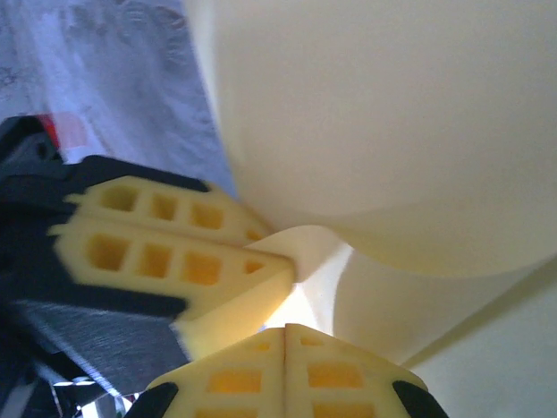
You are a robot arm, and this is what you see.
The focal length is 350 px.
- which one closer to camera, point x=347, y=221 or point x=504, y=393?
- Point x=504, y=393, by the look of it.
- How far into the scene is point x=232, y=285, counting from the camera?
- 9.1 cm.
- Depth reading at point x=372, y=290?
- Around 8.5 cm.
